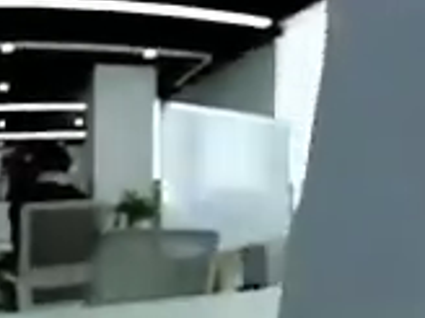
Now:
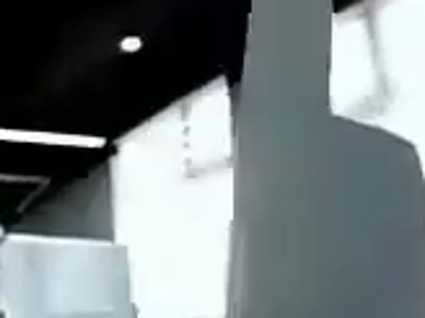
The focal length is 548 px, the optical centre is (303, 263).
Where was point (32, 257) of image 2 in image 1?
[190, 128]
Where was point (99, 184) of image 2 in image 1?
[263, 63]
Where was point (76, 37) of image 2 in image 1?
out of view
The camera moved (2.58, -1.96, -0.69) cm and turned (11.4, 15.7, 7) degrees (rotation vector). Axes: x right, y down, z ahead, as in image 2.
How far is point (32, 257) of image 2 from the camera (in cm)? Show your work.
Same point in image 1: (190, 128)
Lens distortion: too large to triangulate
Depth ≈ 199.3 cm
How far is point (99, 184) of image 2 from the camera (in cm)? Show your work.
Same point in image 1: (263, 63)
Lens distortion: too large to triangulate
Depth ≈ 519.4 cm
